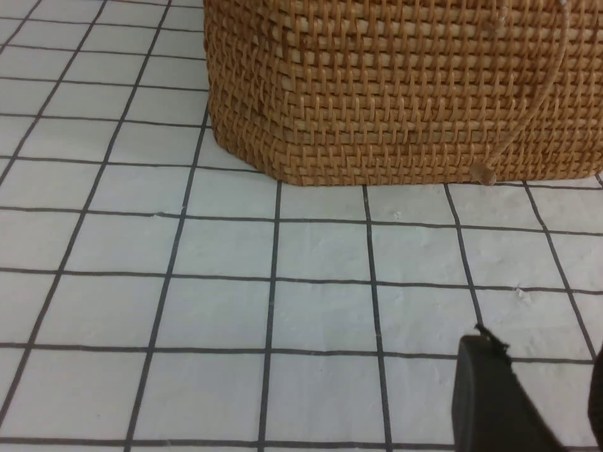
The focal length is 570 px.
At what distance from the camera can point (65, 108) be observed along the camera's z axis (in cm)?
36.5

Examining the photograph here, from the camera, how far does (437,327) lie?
0.849ft

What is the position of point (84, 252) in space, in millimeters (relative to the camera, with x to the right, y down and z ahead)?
(-105, 13, 280)

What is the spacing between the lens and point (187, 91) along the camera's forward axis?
388 mm

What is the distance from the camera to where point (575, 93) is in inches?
11.77

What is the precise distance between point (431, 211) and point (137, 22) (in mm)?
287

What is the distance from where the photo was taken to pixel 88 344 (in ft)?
0.800

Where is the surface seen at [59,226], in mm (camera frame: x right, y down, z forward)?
(-121, 0, 291)

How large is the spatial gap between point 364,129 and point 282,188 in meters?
0.058

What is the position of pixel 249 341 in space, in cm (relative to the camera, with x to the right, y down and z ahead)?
(-2.3, 5.0, 24.8)

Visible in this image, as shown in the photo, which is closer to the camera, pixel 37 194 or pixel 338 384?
pixel 338 384

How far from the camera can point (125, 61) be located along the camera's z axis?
411 mm

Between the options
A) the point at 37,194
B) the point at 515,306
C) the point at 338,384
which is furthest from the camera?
the point at 37,194

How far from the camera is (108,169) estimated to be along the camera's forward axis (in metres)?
0.325

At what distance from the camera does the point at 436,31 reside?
10.47 inches

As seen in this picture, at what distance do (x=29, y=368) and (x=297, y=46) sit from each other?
0.180m

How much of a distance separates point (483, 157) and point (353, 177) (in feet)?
0.247

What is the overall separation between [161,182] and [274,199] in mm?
64

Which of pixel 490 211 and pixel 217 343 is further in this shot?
pixel 490 211

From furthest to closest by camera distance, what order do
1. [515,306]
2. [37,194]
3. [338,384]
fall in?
1. [37,194]
2. [515,306]
3. [338,384]

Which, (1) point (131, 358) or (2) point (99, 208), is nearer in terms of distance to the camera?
(1) point (131, 358)

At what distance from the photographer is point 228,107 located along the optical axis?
12.54 inches

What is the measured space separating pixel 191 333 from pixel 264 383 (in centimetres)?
4.1
